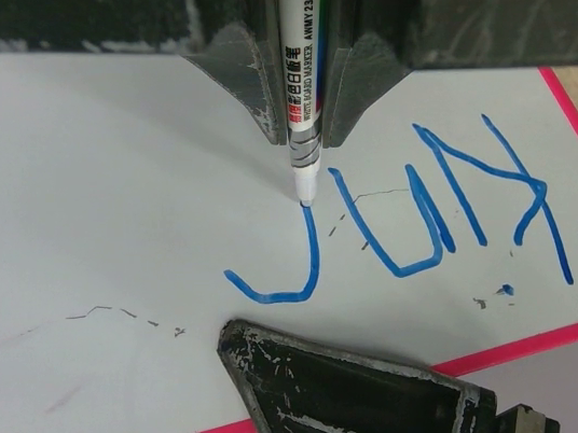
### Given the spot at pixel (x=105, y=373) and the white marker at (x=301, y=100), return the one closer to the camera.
the white marker at (x=301, y=100)

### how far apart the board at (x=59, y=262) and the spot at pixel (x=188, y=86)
87 mm

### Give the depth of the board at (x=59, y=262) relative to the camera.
170 mm

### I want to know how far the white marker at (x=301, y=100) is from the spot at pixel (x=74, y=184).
115 mm

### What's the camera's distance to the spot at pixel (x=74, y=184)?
182 mm

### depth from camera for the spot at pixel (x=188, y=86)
198 mm

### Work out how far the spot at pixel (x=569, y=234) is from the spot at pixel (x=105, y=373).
175 mm

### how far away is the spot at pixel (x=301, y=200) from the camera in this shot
180 mm

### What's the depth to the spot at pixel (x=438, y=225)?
178 mm

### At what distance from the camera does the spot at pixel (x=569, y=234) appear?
176 mm

